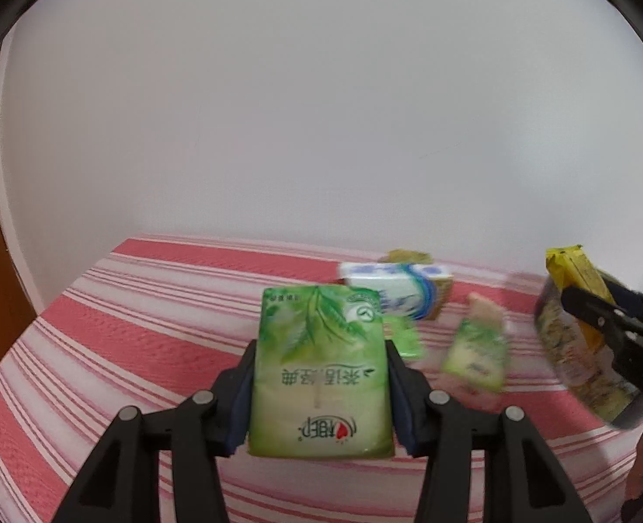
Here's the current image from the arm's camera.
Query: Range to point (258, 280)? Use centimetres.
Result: approximately 29.3 cm
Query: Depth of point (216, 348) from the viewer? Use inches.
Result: approximately 8.0 in
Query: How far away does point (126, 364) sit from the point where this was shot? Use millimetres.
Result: approximately 172 mm
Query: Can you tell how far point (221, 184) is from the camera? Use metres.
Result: approximately 0.367 m
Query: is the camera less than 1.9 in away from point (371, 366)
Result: no
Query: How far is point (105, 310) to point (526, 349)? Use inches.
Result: approximately 18.0 in
